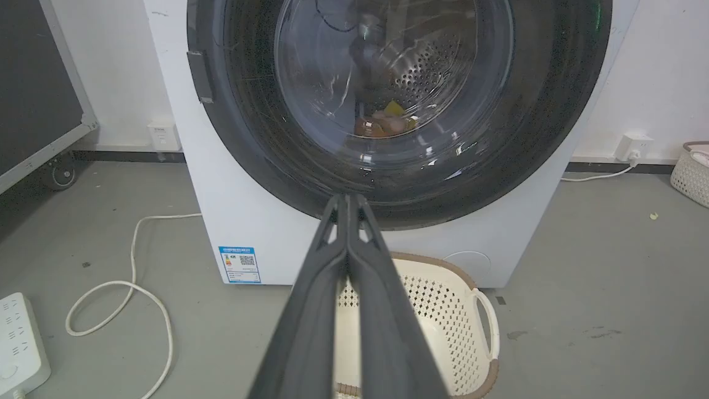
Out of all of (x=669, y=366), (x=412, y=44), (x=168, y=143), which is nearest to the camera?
(x=412, y=44)

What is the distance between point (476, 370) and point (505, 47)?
1.496 ft

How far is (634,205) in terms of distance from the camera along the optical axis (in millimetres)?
973

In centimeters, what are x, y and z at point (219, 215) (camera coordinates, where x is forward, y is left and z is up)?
(53.8, 24.0, -2.9)

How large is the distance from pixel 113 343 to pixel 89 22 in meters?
0.902

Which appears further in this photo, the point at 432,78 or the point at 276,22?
the point at 432,78

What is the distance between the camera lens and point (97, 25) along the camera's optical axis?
83.0cm

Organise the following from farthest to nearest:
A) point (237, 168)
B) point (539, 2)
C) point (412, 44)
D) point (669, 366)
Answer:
point (669, 366)
point (237, 168)
point (412, 44)
point (539, 2)

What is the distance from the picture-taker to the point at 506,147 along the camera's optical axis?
0.417 metres

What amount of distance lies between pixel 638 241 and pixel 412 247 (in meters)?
0.739

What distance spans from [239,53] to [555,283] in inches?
32.10

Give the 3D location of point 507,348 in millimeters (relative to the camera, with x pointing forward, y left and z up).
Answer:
(593, -297, -290)

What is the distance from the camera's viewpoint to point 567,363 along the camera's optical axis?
0.574 meters

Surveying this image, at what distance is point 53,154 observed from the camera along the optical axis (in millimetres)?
860

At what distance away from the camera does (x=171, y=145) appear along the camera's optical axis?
1050 millimetres

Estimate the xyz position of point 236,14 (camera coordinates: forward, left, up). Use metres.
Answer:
(0.336, 0.139, 0.216)

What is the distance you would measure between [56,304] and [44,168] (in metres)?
0.530

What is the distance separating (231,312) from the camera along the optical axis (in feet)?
2.087

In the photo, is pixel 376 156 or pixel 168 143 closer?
pixel 376 156

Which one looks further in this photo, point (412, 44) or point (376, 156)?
point (376, 156)

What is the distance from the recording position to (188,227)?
0.840m

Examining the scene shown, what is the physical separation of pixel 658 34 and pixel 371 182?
3.548 ft

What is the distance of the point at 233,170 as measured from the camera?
1.581 feet
